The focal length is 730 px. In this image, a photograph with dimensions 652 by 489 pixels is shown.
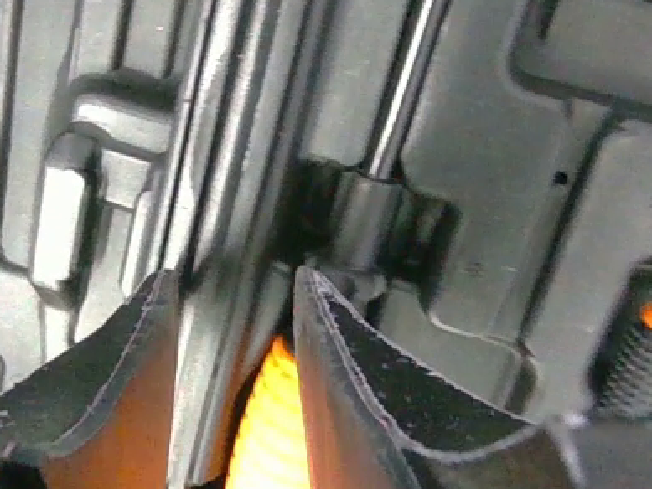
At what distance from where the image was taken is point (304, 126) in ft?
0.472

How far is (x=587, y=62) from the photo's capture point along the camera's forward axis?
0.482 feet

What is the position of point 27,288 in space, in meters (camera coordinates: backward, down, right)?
(-0.184, 0.012, -0.079)

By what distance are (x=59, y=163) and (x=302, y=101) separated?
0.057 meters

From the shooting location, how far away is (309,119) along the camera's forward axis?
14.4 cm

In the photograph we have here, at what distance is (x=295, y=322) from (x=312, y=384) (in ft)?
0.111

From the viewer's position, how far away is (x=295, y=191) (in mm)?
149

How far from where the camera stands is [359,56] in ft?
0.460

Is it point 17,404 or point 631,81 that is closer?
point 17,404

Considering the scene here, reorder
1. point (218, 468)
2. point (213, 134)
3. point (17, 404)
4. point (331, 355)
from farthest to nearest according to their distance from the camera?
point (218, 468) > point (213, 134) > point (331, 355) > point (17, 404)

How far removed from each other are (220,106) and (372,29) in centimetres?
3.3

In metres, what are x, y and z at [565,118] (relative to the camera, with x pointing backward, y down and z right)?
(-0.140, -0.024, 0.044)

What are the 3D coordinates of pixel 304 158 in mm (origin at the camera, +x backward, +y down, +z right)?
(-147, -18, -5)

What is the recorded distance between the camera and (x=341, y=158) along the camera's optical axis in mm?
147

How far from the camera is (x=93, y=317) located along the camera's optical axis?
0.567 feet

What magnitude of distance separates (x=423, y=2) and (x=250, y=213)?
2.05 inches

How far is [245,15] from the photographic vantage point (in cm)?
13.3

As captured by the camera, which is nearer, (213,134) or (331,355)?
(331,355)

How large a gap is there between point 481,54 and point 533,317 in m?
0.054

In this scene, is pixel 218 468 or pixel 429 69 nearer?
pixel 429 69

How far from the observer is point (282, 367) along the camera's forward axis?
156 mm

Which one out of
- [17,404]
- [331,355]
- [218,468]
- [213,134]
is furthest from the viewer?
[218,468]

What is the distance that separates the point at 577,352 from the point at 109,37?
122 millimetres
